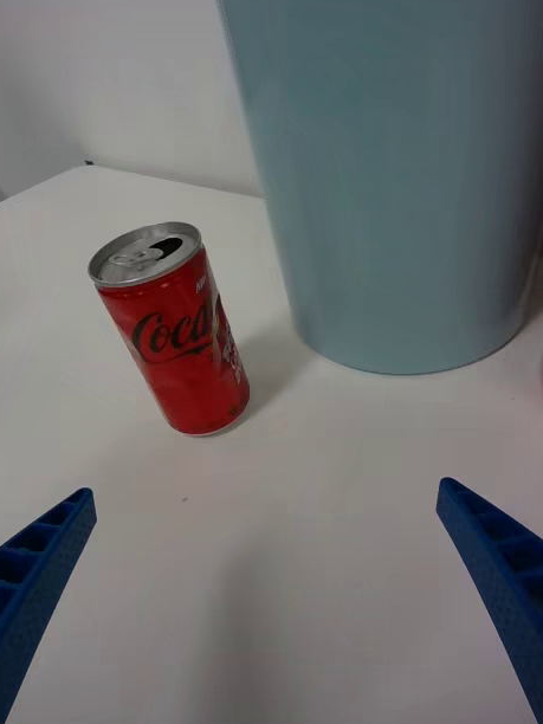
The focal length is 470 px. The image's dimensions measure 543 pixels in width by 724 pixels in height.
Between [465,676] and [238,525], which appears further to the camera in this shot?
[238,525]

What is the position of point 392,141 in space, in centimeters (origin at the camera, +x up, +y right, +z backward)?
(8.4, 4.6, -17.7)

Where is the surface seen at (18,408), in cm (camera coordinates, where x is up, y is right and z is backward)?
(-3.1, -16.9, -30.5)

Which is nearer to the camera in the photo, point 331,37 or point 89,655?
point 331,37

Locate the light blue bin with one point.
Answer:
(400, 173)

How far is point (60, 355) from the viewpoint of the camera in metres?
0.34

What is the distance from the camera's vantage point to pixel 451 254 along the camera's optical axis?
0.21m

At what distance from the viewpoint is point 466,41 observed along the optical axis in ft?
0.51

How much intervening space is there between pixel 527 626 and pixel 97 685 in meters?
0.16

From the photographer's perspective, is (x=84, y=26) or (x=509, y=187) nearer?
(x=509, y=187)

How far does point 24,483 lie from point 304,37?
253 millimetres

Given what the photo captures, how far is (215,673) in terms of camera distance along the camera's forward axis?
0.17 m

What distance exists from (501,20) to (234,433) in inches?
8.02

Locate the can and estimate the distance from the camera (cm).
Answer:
(174, 331), 20.8 cm

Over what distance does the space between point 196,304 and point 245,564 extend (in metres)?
0.12

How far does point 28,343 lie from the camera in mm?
362

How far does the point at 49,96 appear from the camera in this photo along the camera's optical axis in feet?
2.25

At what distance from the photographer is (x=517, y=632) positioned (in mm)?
92

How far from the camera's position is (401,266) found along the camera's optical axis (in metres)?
0.21
